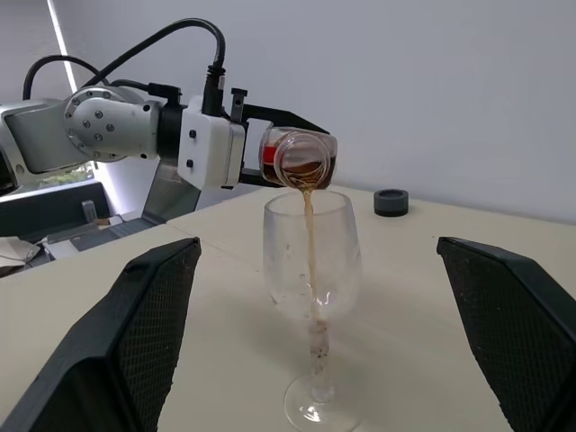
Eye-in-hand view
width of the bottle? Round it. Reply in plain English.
It measures about 5 centimetres.

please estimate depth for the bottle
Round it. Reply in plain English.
It's about 23 centimetres away.

